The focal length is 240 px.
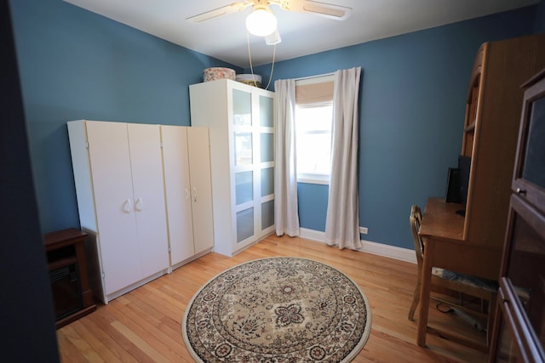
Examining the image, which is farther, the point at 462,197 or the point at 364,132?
the point at 364,132

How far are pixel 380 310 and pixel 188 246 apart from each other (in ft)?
7.03

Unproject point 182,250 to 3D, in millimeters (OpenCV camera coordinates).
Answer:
(-1061, 815, 2852)

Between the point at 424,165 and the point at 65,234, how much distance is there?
3.64 metres

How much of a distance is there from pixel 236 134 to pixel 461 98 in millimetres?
2516

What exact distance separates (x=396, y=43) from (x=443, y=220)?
211cm

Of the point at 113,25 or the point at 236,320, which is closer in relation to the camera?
the point at 236,320

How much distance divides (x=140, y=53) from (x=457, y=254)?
11.2 feet

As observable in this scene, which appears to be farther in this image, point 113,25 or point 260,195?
point 260,195

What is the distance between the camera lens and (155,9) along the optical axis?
2.21 metres

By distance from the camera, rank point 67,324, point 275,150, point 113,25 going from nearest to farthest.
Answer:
point 67,324, point 113,25, point 275,150

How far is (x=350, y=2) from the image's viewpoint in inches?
83.6

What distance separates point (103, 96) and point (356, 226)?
10.7ft

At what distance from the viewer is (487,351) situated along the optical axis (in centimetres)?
158

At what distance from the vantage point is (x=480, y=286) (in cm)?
161

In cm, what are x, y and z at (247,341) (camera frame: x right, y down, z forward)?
(-18, 118, 178)

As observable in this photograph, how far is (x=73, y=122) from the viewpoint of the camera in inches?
80.7

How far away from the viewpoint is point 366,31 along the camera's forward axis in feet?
8.77

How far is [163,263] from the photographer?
266 centimetres

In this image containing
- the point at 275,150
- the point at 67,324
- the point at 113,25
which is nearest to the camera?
the point at 67,324

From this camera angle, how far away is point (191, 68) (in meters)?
3.18

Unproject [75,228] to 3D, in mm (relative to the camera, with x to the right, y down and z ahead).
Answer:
(-1815, 431, 2223)

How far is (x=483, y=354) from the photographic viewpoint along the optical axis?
5.41 ft
